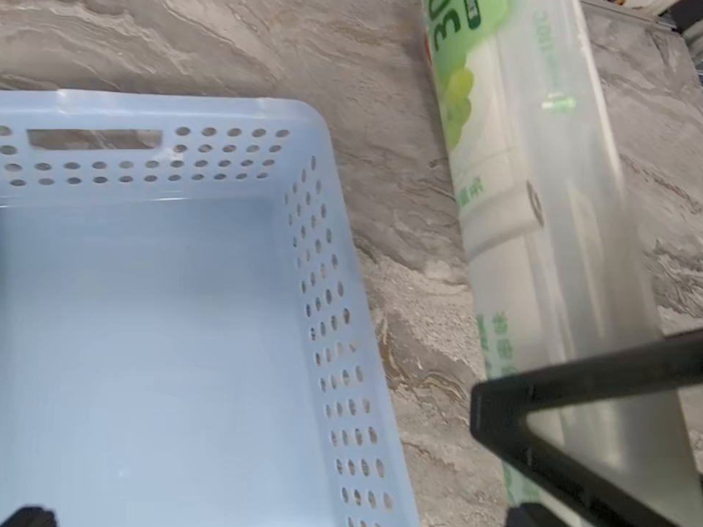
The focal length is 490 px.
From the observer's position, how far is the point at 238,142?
0.278 metres

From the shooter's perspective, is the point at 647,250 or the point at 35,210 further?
the point at 647,250

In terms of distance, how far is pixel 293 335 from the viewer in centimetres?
31.7

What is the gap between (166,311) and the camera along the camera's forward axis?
285mm

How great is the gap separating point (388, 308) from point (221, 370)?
130 millimetres

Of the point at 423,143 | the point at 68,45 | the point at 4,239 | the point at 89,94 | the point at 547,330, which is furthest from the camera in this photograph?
the point at 423,143

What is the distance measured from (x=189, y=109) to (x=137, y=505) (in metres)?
0.199

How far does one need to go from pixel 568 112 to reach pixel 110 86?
11.33 inches

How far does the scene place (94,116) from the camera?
223 mm

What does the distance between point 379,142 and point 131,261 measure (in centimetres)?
21.8

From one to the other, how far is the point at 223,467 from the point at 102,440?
0.069 metres

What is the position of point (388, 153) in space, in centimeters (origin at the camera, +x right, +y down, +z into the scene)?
(2.6, -8.4, 40.6)

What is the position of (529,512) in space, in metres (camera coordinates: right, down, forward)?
(0.032, 0.043, 0.095)

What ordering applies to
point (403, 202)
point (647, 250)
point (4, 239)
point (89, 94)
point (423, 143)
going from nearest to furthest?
point (89, 94) < point (4, 239) < point (403, 202) < point (423, 143) < point (647, 250)

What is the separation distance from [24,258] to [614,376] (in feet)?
0.931

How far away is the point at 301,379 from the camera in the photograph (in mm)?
311

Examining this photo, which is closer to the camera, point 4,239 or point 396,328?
point 4,239

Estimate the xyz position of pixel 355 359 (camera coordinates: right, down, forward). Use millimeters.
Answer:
(0, 48, 262)

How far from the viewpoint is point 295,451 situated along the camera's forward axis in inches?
11.60

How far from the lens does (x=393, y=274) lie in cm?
37.2

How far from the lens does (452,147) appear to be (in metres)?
0.184

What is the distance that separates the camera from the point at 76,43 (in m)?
0.316

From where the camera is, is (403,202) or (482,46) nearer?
(482,46)
